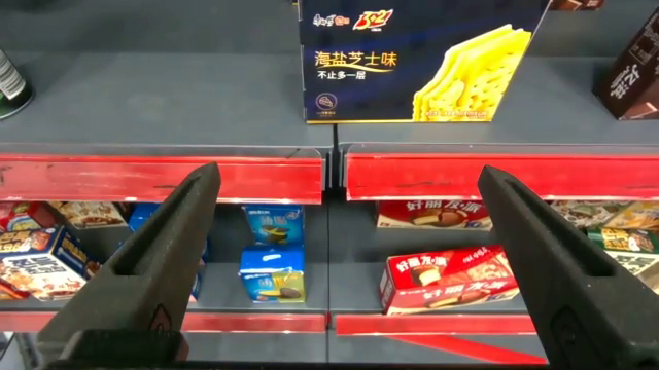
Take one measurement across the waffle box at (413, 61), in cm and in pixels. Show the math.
Real size ≈ 15.3 cm
Edge pixels: (303, 61), (519, 61)
Apparent size = 519 − 303 = 216 px
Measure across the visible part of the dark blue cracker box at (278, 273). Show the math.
Real size ≈ 9.8 cm
Edge pixels: (239, 275), (303, 273)
Apparent size = √((303 − 239)² + (275 − 273)²) = 64 px
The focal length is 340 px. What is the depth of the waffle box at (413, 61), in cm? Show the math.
Depth = focal length × real size ÷ apparent size = 340 × 15.3 ÷ 216 = 24.1 cm
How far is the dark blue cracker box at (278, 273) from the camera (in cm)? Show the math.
Depth = focal length × real size ÷ apparent size = 340 × 9.8 ÷ 64 = 52.1 cm
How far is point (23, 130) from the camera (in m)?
0.285
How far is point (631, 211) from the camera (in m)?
0.580
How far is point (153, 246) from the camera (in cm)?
8.4
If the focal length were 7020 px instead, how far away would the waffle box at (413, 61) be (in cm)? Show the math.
Depth = focal length × real size ÷ apparent size = 7020 × 15.3 ÷ 216 = 497.2 cm
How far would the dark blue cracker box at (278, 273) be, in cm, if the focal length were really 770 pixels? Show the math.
Depth = focal length × real size ÷ apparent size = 770 × 9.8 ÷ 64 = 117.9 cm
